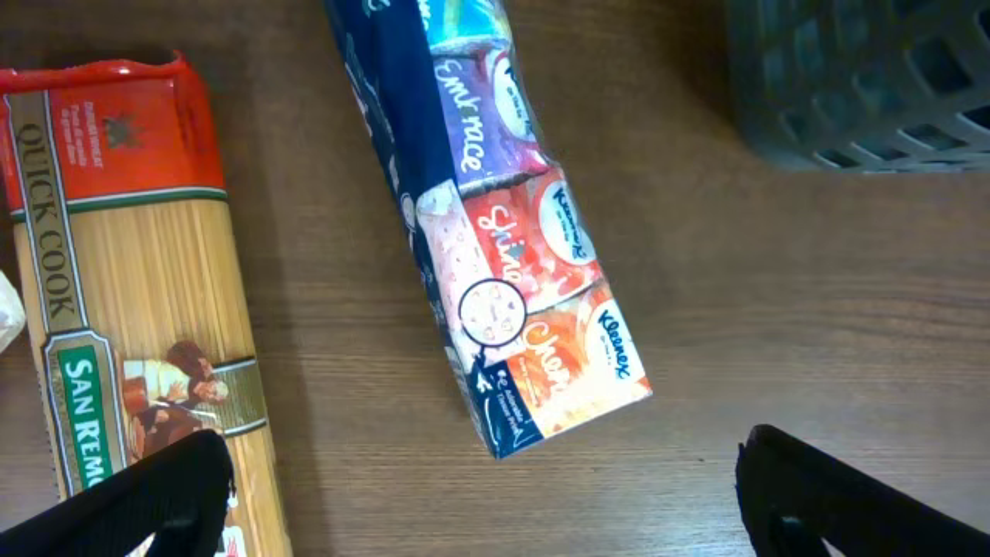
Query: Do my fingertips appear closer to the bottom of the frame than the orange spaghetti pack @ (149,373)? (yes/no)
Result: Yes.
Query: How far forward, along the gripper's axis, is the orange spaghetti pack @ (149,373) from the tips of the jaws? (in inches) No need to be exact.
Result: The orange spaghetti pack @ (149,373) is 4 inches ahead.
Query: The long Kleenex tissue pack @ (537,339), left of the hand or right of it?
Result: Confirmed: right.
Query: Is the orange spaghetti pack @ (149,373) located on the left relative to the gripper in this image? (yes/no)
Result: Yes.
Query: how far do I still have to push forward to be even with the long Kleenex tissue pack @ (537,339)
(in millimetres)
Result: Around 99 millimetres to go.
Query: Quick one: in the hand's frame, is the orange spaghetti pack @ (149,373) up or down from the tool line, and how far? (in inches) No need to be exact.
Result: The up/down offset of the orange spaghetti pack @ (149,373) from the tool axis, in gripper coordinates, is 2 inches down.
